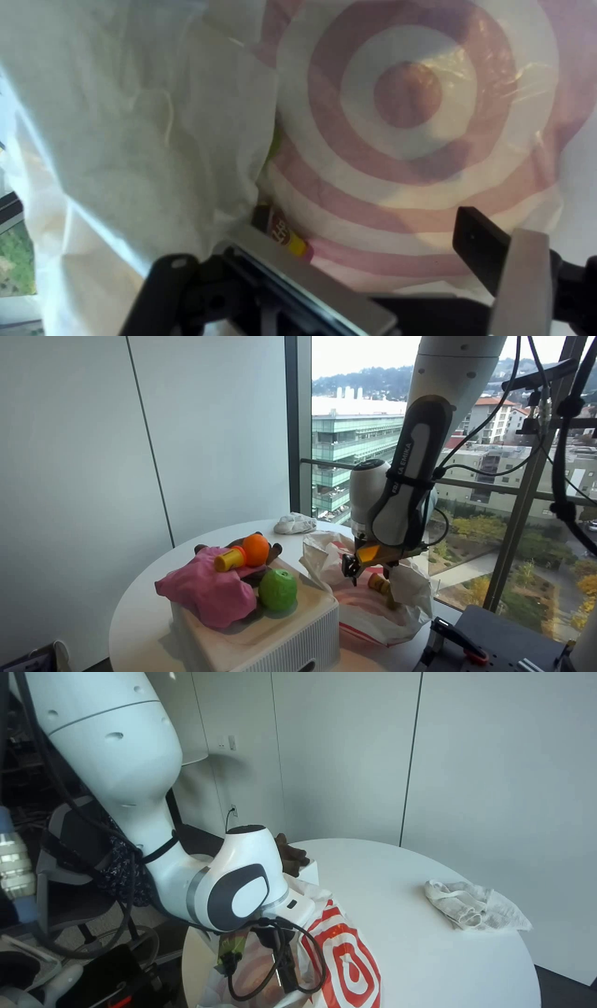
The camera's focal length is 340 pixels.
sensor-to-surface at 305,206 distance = 0.270 m.
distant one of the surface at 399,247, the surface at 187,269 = The surface at 399,247.
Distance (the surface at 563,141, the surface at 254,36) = 0.203 m.
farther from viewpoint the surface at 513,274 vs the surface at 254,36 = The surface at 254,36.
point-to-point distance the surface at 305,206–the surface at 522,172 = 0.152 m.
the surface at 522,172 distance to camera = 0.227 m.
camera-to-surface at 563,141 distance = 0.212 m.
